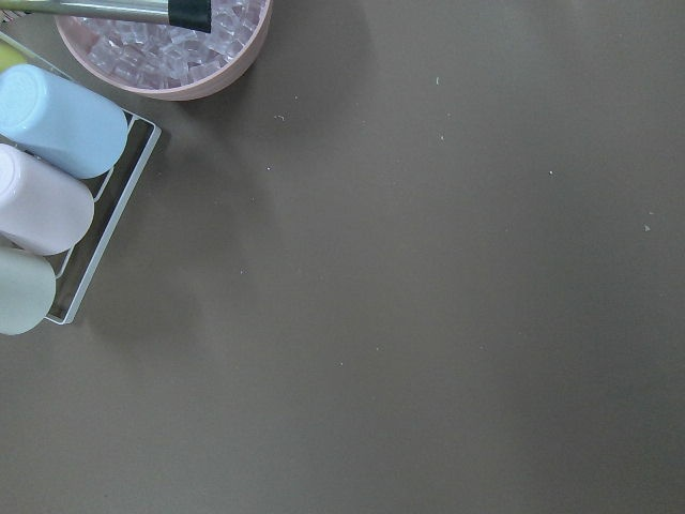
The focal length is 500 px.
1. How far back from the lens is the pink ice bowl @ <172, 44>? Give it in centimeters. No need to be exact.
47 centimeters
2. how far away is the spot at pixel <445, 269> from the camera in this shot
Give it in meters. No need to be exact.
0.50 meters
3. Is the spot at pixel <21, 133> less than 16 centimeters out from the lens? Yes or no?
No
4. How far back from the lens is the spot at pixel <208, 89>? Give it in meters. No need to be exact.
0.46 meters
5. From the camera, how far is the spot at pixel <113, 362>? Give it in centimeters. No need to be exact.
52 centimeters
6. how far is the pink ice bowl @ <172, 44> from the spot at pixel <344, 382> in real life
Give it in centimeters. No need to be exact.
37 centimeters
